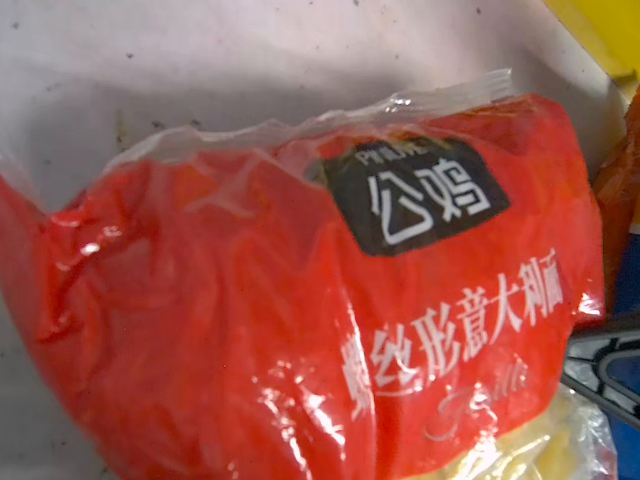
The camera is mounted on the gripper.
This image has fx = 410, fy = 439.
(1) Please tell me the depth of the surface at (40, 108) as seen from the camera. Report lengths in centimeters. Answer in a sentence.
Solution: Seen from the camera, the surface at (40, 108) lies at a depth of 10.6 cm.
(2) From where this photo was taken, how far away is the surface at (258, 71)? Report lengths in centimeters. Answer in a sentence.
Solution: Relative to the camera, the surface at (258, 71) sits at a depth of 14.7 cm.
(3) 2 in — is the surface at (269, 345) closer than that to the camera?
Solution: nope
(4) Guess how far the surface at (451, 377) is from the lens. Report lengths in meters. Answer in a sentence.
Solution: The surface at (451, 377) has a depth from the camera of 0.088 m.
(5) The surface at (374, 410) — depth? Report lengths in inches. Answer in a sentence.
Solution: Looking through the camera, the surface at (374, 410) is about 3.0 in away.
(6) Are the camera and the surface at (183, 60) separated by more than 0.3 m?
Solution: nope
